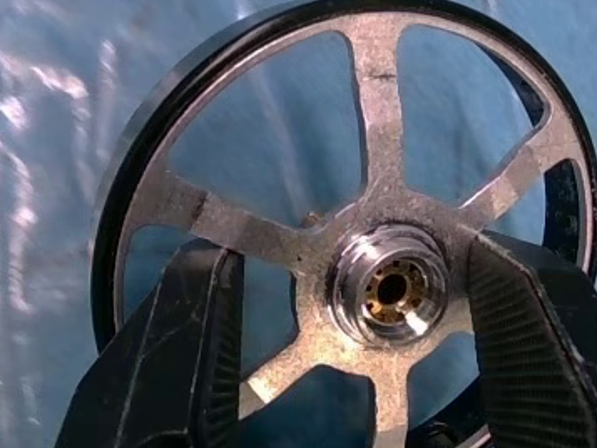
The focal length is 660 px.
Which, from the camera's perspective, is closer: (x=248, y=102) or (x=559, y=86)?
(x=559, y=86)

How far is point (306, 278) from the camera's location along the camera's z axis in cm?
9.3

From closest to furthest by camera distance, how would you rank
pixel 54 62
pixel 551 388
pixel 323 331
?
pixel 551 388 < pixel 323 331 < pixel 54 62

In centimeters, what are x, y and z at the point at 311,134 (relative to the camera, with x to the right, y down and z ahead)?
(0.3, -1.8, 13.1)

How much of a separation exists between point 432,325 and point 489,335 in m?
0.01

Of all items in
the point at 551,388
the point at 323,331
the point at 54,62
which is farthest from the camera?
the point at 54,62

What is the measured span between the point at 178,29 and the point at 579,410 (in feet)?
0.32

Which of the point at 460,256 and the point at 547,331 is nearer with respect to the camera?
the point at 547,331

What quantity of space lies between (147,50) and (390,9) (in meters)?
0.06

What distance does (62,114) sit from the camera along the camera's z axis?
0.12 meters

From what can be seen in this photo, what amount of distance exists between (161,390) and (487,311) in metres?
0.05

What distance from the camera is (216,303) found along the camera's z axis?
7.6 cm

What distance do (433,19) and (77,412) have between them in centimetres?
6.6

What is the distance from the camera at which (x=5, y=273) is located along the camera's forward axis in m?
0.11

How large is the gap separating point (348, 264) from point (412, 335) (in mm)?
15

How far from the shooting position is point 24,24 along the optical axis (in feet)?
0.38

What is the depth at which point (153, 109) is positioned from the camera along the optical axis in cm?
8.4

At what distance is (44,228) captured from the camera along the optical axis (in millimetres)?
112

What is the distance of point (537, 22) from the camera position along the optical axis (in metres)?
0.15

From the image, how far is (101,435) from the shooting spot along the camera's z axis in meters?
0.06

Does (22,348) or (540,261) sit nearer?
(540,261)

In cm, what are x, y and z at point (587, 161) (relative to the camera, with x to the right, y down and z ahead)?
(4.5, -1.0, 10.3)

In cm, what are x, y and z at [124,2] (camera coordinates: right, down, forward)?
(-3.3, -4.3, 12.4)
